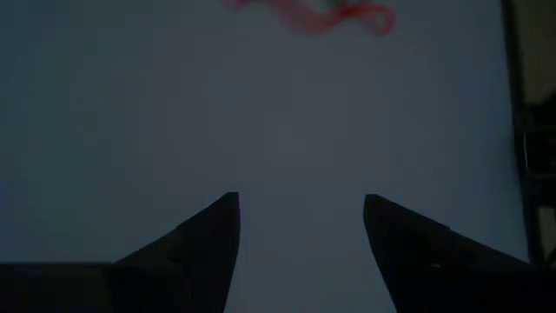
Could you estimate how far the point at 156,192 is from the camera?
20.2 centimetres

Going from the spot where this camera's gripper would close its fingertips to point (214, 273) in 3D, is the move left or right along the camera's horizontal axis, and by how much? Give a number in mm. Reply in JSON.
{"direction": "left", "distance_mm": 28}

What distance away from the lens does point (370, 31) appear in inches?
9.77

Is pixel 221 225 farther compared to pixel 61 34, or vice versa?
pixel 61 34

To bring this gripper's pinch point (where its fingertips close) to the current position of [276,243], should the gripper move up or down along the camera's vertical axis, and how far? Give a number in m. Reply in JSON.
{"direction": "down", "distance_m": 0.046}

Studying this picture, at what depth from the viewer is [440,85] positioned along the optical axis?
0.260 meters

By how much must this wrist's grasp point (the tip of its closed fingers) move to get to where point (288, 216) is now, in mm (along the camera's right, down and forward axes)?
(-3, 27, 112)

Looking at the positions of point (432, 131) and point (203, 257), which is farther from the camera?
point (432, 131)

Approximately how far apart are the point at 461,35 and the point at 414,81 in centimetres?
7.4

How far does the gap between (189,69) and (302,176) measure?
0.120m

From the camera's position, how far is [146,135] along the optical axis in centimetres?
20.3

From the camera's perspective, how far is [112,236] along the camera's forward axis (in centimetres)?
19.4

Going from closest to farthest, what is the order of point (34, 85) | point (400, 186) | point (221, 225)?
point (221, 225)
point (34, 85)
point (400, 186)

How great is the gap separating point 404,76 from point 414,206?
11.6cm

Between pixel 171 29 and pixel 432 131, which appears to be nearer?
pixel 171 29

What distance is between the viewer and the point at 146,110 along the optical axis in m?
0.204

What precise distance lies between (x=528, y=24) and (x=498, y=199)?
0.585ft

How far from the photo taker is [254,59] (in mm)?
224

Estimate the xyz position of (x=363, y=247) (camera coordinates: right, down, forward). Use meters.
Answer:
(0.070, 0.074, 0.234)

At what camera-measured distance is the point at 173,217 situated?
203mm

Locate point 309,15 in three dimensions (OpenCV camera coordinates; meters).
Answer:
(0.025, -0.121, 0.236)

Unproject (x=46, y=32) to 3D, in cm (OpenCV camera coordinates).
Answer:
(-16.2, -8.8, 19.3)

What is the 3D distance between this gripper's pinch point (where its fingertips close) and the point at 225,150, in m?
0.119

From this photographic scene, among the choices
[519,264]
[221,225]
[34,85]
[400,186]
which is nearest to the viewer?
[519,264]

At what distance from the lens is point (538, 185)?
26.5 cm

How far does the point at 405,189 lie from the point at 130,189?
0.724 feet

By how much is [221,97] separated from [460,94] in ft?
0.728
